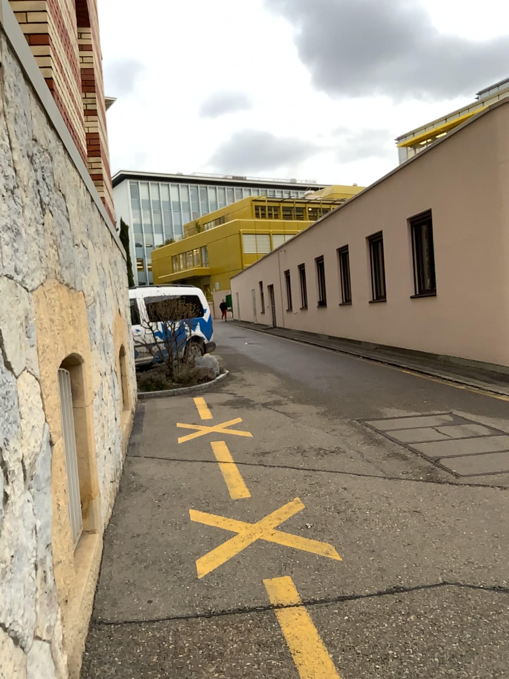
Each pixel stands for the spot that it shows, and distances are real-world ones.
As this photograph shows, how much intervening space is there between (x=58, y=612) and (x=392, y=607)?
1492 millimetres

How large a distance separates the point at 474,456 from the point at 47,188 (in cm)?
406

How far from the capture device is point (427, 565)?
2998mm

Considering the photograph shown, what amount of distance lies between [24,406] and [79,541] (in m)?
1.58

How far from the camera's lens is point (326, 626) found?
8.17 ft

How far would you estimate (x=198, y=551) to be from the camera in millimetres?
3234

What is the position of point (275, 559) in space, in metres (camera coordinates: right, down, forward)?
(0.12, 1.26, 3.13)

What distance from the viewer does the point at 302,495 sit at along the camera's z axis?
413cm

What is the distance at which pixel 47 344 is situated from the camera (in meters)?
2.26

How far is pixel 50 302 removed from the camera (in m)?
2.41

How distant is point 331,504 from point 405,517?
53cm

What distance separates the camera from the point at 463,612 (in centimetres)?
256

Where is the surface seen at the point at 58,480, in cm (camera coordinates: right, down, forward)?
(-74, 56, 215)

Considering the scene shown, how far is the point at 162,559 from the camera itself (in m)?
3.16

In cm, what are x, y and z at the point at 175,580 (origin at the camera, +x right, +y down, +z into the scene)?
(-41, 129, 293)

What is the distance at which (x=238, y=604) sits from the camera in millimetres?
2682
